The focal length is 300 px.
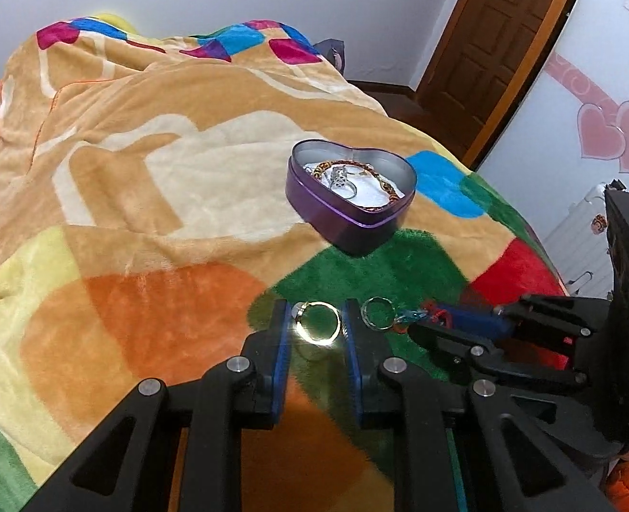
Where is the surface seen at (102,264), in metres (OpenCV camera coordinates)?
(-0.109, 0.006, 0.123)

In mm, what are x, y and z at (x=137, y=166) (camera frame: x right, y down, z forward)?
(-140, -68, 193)

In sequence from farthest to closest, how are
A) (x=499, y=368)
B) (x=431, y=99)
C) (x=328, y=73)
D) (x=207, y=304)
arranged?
(x=431, y=99)
(x=328, y=73)
(x=207, y=304)
(x=499, y=368)

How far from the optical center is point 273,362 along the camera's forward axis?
87mm

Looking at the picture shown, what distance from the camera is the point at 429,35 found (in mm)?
1559

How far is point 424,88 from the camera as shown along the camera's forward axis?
5.997 ft

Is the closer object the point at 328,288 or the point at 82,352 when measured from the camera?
the point at 82,352

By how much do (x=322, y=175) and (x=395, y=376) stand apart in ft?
0.54

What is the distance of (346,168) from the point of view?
0.732 ft

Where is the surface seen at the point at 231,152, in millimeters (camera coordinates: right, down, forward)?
(-72, -89, 237)

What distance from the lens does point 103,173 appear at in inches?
6.98

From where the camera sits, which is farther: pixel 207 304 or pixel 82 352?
pixel 207 304

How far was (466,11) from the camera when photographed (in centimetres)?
123.8

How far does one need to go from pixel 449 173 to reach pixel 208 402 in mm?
319

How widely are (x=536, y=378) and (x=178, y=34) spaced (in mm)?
1545

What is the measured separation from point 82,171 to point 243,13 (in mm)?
1383

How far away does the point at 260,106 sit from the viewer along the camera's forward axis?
0.27 metres

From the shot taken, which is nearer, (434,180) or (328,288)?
(328,288)

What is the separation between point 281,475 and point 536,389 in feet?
0.38

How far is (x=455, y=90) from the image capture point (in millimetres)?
1608

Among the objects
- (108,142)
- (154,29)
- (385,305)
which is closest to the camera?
(385,305)

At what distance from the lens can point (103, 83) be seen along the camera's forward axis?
0.30 m

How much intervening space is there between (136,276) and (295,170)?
128mm
